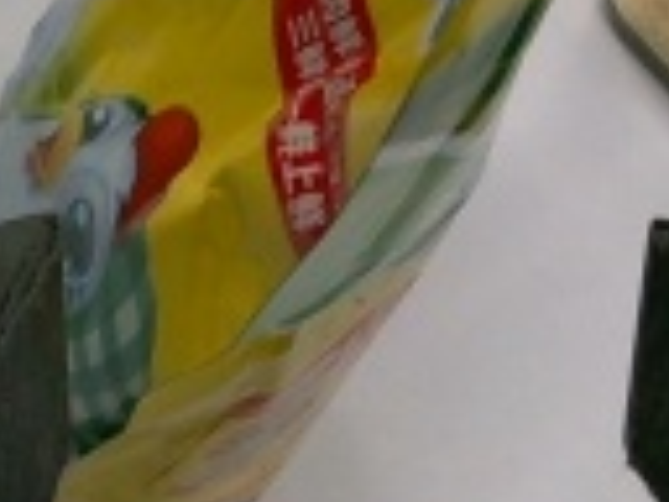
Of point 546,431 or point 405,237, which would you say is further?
point 546,431

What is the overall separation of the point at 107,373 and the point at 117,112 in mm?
35

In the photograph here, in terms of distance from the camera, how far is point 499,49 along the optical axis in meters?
0.107

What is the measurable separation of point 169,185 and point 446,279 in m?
0.156

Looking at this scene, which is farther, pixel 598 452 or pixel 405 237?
pixel 598 452

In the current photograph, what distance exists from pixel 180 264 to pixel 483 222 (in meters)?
0.174

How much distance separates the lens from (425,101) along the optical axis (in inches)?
4.11

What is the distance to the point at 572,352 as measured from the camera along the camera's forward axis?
0.271m

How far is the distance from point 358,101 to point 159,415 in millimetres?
36

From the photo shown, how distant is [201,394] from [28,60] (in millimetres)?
62

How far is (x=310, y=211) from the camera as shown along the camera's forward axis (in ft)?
0.344

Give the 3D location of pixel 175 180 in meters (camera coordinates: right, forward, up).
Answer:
(-0.017, 0.116, 0.007)

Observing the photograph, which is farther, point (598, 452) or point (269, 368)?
point (598, 452)

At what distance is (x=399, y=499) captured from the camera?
22.9 cm

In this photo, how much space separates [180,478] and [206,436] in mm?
22

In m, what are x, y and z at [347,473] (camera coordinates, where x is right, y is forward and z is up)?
(0.002, 0.226, -0.044)

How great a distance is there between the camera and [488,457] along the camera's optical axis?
24.5 cm

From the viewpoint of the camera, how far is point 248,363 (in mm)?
112

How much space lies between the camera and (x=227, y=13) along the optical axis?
124 millimetres

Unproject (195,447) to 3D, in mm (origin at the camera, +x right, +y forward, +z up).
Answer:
(-14, 116, -20)

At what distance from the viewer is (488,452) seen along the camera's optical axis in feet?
0.805
